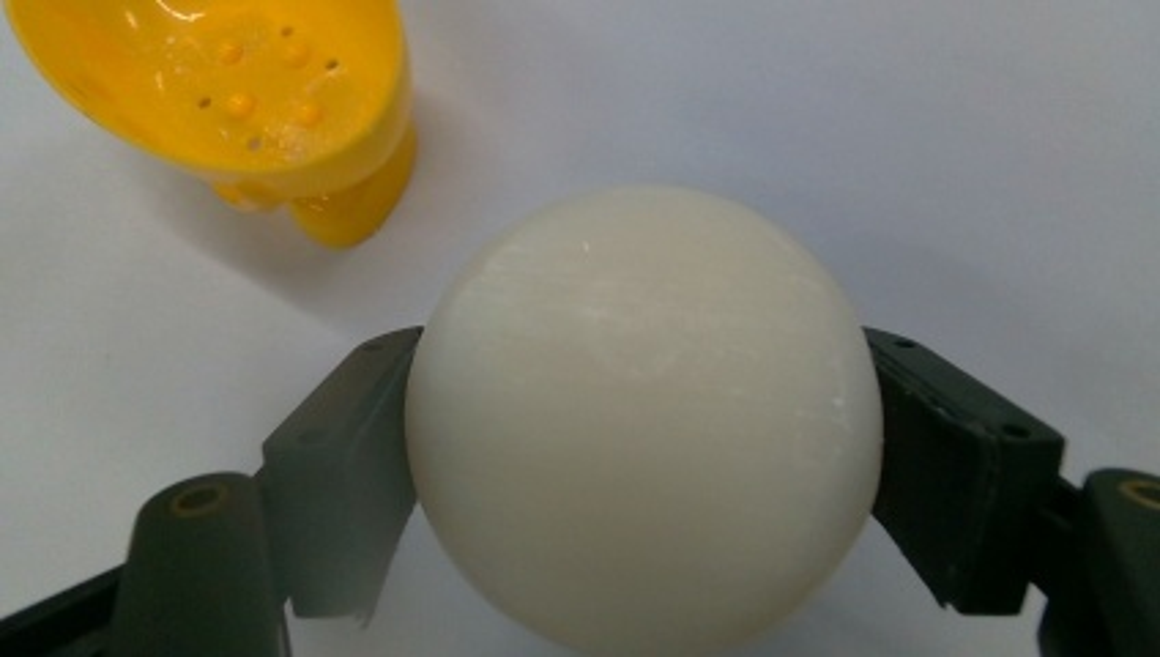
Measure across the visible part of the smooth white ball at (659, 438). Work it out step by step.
True size ≈ 6.0 cm
Edges: (478, 257), (811, 590)
Apparent size = √((811 − 478)² + (590 − 257)²) = 471 px
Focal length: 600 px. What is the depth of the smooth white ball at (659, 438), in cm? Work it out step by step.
Distance from the camera = focal length × true size / apparent size = 600 × 6.0 / 471 = 7.6 cm
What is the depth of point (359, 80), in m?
0.150
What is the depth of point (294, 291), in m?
0.179
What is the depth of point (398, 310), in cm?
17.3
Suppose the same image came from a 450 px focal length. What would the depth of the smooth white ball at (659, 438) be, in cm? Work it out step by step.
Distance from the camera = focal length × true size / apparent size = 450 × 6.0 / 471 = 5.7 cm
